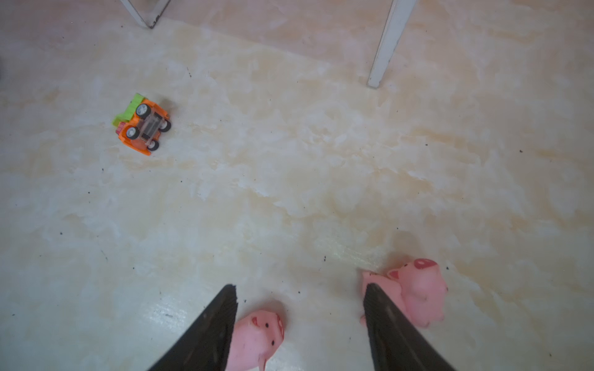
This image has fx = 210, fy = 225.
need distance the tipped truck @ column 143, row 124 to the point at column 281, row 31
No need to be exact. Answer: Roughly 18 cm.
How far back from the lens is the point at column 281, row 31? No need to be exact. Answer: Somewhere near 25 cm.
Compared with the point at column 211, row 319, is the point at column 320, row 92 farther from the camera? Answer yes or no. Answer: Yes
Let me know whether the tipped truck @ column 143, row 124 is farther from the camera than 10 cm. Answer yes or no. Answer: Yes
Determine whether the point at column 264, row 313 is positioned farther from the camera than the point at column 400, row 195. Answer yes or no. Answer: No
